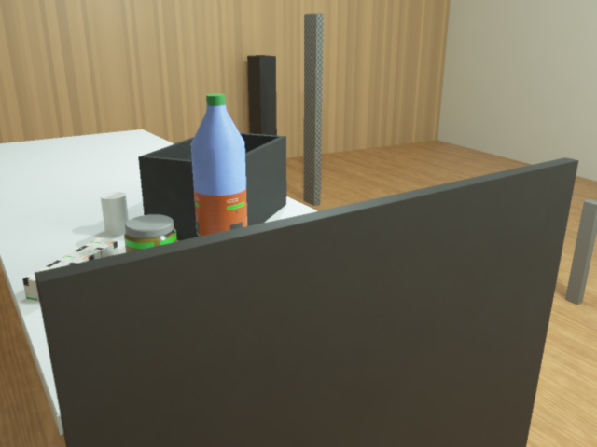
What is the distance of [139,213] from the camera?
4.173 feet

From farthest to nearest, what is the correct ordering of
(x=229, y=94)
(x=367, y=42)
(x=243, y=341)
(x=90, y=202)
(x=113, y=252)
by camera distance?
1. (x=367, y=42)
2. (x=229, y=94)
3. (x=90, y=202)
4. (x=113, y=252)
5. (x=243, y=341)

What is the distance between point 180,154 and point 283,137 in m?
0.240

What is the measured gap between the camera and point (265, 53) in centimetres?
430.6

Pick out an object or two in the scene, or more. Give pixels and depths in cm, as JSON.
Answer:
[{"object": "bottle", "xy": [218, 171], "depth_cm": 87.1}]

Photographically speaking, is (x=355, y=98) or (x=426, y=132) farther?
(x=426, y=132)

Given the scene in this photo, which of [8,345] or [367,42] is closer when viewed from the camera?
[8,345]

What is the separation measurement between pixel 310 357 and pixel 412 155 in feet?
14.497

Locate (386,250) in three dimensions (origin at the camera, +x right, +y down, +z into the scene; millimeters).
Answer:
(95, 30, 584)

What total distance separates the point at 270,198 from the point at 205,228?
0.340 meters

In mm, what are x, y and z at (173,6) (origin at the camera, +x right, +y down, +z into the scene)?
(-897, -1557, 3873)

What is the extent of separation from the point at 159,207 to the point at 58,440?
841 millimetres

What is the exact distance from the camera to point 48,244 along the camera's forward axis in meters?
1.093

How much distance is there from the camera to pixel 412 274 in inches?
24.37

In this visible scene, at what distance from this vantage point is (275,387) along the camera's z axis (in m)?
0.551

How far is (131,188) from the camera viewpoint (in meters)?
1.468

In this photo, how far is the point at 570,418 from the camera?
158.4 centimetres

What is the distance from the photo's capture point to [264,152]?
116.9 cm
